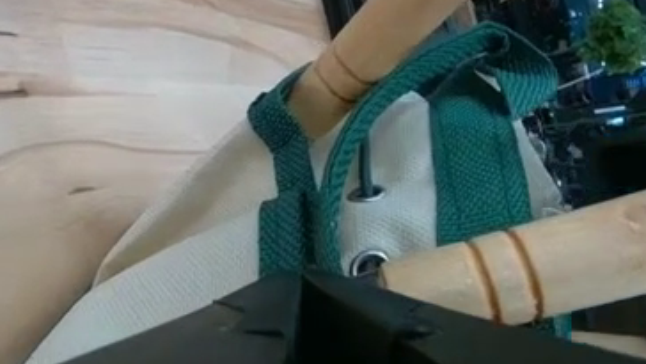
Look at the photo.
Checking point [472, 183] against point [533, 302], the farther from the camera turns out to be point [472, 183].
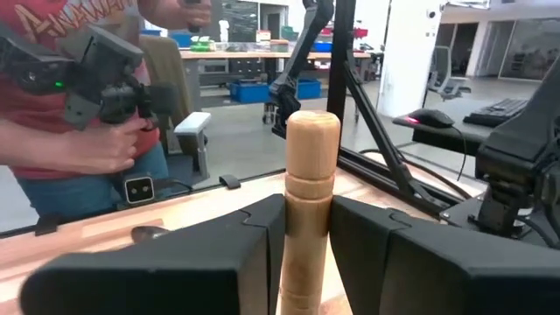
Checking the trowel located at [308, 201] against point [256, 95], the farther from the camera turns out to be point [256, 95].
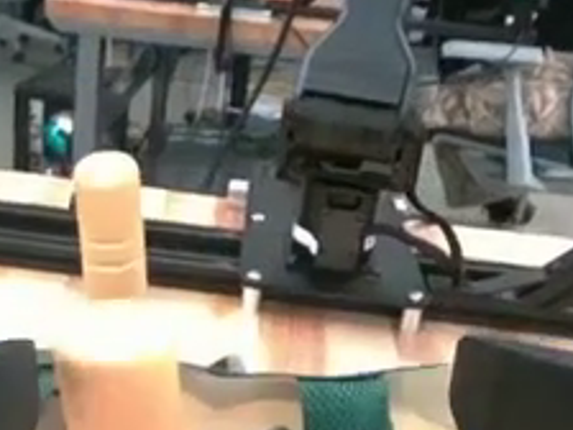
Checking point [259, 362] against point [464, 49], the farther from the camera turns out to be point [464, 49].
